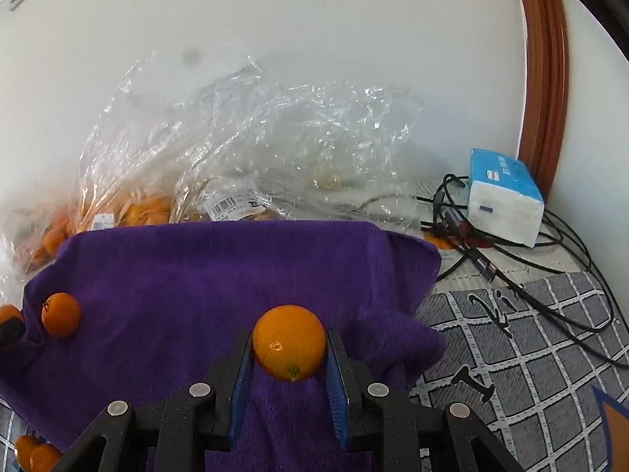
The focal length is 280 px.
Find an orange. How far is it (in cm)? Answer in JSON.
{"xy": [289, 335], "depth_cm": 10.3}
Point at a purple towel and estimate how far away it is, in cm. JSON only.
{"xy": [165, 297], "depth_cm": 21.3}
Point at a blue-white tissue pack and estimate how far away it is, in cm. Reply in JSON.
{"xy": [507, 205], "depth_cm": 20.6}
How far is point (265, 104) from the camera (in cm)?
25.4
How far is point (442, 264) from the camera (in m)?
0.21
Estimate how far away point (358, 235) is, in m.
0.20
